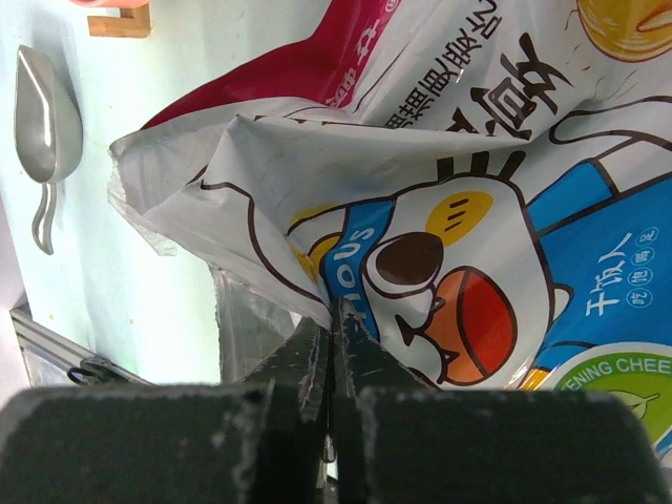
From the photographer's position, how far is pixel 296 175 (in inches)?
6.20

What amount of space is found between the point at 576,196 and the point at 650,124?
30mm

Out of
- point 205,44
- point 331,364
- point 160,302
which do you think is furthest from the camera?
point 160,302

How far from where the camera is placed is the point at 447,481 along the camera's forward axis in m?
0.030

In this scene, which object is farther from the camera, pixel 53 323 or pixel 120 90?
pixel 53 323

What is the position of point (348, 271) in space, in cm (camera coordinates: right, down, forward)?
(0.4, 0.7, 15.4)

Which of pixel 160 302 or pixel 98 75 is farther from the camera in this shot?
pixel 160 302

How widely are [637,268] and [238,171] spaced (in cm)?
13.0

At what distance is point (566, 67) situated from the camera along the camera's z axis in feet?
0.496

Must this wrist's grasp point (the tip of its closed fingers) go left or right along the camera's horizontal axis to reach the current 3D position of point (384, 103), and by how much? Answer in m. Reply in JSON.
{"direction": "right", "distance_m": 0.019}

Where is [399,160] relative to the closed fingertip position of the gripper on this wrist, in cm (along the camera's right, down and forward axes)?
(2.3, -4.9, 0.6)

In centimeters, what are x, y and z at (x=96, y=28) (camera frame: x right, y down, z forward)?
(-19.9, -18.4, 37.0)

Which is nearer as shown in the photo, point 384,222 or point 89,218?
point 384,222

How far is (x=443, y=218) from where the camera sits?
0.156 m

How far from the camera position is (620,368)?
0.142m

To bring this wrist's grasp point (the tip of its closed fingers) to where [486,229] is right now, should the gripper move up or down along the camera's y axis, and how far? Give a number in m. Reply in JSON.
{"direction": "up", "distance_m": 0.025}

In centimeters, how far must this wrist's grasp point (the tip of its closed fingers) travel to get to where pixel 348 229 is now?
2.8

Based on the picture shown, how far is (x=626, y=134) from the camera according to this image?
0.471ft

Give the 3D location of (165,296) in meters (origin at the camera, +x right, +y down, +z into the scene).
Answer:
(-0.192, 0.050, 0.507)

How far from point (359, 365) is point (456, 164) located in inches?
3.76

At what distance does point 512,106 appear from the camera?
15.8 cm

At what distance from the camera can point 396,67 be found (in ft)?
0.529

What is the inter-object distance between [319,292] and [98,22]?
14.16 inches

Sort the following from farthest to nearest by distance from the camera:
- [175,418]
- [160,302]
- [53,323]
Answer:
[53,323]
[160,302]
[175,418]

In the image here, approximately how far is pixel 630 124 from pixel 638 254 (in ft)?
0.137

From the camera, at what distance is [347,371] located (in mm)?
85

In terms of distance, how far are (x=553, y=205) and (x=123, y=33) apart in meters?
0.385
